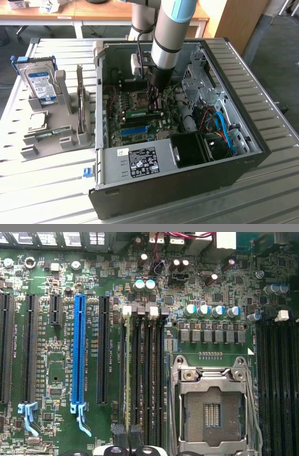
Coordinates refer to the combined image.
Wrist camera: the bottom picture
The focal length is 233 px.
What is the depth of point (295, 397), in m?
0.209
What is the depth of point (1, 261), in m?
0.203
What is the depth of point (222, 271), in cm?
21.6
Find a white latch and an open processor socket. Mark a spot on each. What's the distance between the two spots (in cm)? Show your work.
White latch: at (127, 309), depth ≈ 18.8 cm
Open processor socket: at (212, 407), depth ≈ 20.3 cm
Gap across the image ≈ 11.3 cm
Depth gap = 20.3 - 18.8 = 1.5 cm
Straight-line distance = √(gap across the image² + depth gap²) = √(11.3² + 1.5²) = 11.4 cm
